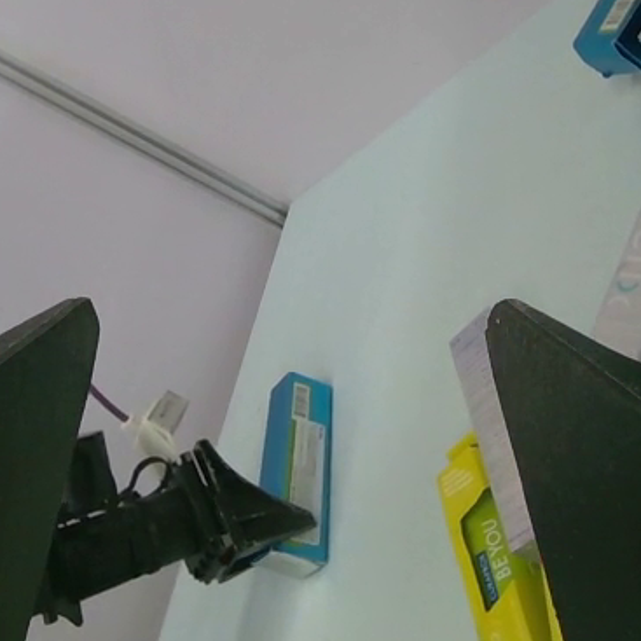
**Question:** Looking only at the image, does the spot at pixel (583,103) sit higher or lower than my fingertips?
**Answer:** Higher.

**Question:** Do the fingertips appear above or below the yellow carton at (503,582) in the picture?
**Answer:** Above.

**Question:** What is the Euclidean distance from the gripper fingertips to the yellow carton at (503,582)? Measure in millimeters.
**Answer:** Approximately 310 millimeters.

